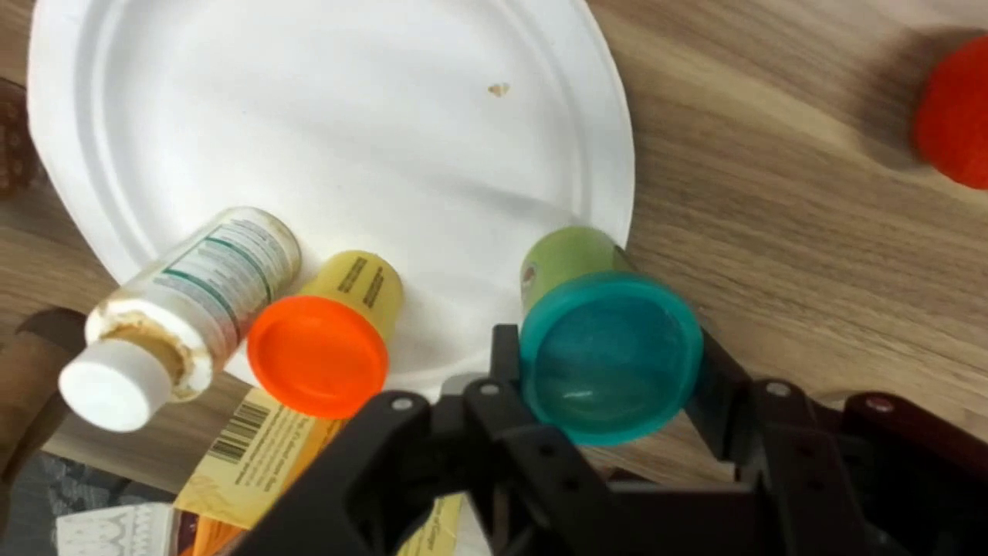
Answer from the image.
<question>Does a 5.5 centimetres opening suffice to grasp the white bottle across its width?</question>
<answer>Yes</answer>
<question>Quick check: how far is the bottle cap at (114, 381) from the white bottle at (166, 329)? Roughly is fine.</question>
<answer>Roughly 2 centimetres in a straight line.</answer>
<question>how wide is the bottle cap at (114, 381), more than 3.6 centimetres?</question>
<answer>No</answer>
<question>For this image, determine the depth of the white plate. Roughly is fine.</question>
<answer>21 centimetres from the camera.</answer>
